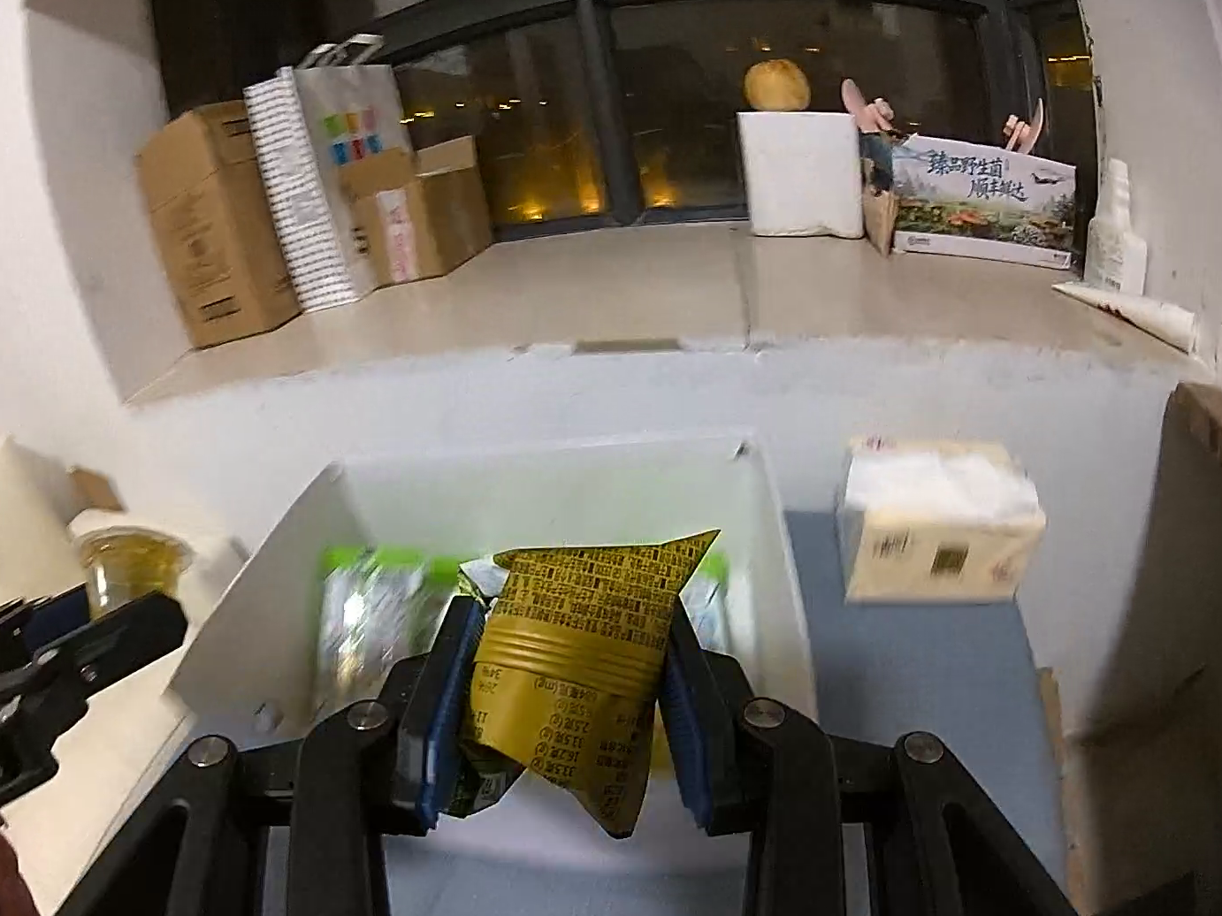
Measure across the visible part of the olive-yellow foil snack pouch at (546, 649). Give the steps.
True span ≈ 3.5 cm
Opposite edges: (483, 632), (658, 681)
Span in pixels = √((658 − 483)² + (681 − 632)²) = 182 px
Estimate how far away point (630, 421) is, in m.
0.457
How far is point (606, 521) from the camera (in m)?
0.346
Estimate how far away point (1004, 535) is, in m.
0.249
